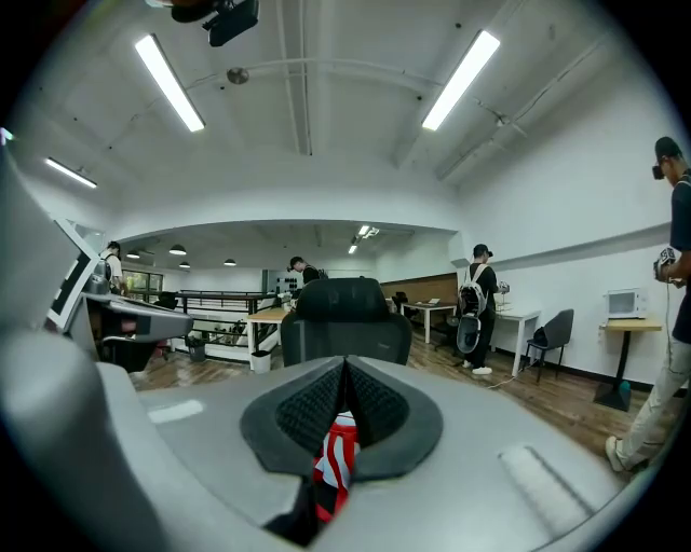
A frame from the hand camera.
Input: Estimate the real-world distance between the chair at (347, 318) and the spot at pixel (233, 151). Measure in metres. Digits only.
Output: 3.58
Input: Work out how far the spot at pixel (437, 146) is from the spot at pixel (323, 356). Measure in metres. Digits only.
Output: 3.21
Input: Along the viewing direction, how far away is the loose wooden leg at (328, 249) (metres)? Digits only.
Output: Not in frame
